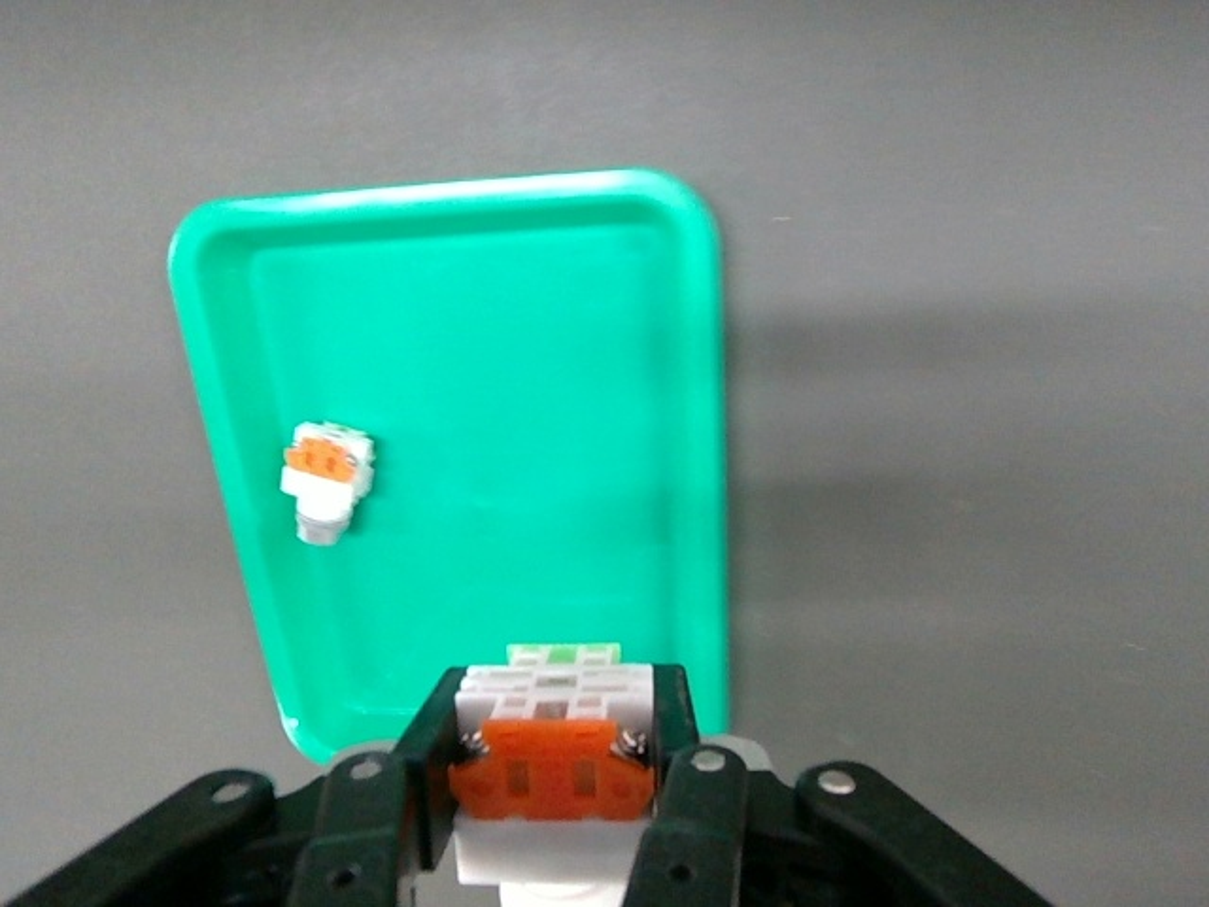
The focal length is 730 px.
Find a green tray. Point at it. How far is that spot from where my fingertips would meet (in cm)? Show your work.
Where the fingertips would meet: at (564, 738), depth: about 16.4 cm
Green tray: at (518, 331), depth: about 37.3 cm
Forward = object depth - fingertip depth = 37.3 - 16.4 = 20.9 cm
Right of the fingertips: about -3.6 cm
Down from the fingertips: about -12.8 cm
Total distance = sqrt(forward^2 + right^2 + down^2) = sqrt(20.9^2 + (-3.6)^2 + (-12.8)^2) = 24.8 cm
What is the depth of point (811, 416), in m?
0.37
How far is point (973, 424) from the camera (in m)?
0.37
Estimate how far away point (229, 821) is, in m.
0.10
